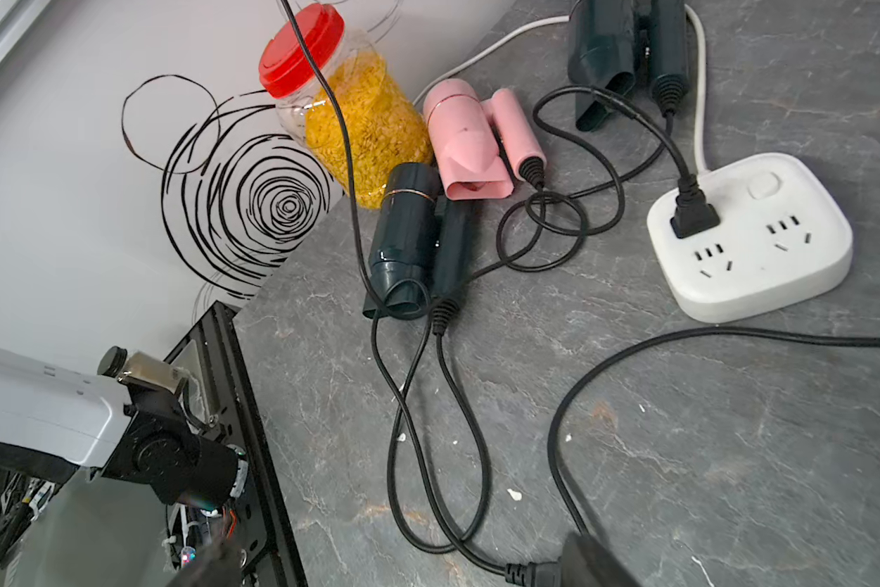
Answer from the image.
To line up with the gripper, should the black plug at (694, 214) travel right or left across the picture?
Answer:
left
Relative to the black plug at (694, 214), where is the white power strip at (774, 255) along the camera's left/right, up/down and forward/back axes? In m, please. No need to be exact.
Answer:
right by 0.03, down by 0.03, back by 0.03
